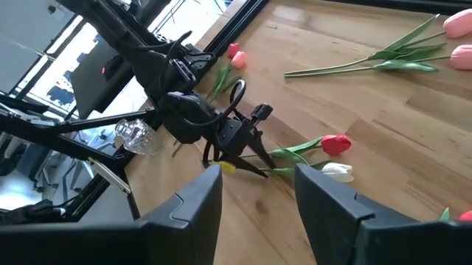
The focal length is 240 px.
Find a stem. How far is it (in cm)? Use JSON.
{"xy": [308, 71], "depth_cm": 52.5}
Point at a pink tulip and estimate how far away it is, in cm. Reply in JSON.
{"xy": [458, 24], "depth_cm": 37.4}
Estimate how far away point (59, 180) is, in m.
3.011
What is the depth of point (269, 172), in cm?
46.5
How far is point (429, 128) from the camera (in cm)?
35.2
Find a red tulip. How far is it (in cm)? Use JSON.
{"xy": [335, 143], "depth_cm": 38.9}
